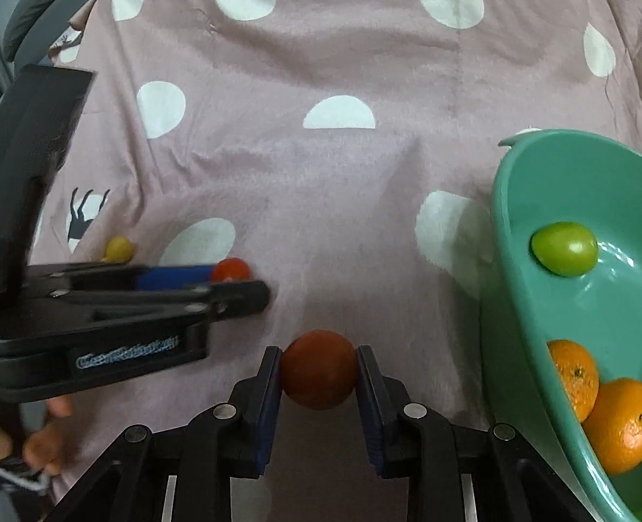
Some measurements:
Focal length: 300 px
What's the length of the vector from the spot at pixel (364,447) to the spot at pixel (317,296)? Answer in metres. 0.088 metres
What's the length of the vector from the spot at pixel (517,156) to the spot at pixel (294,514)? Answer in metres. 0.166 metres
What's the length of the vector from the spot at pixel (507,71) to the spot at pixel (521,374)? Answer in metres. 0.305 metres
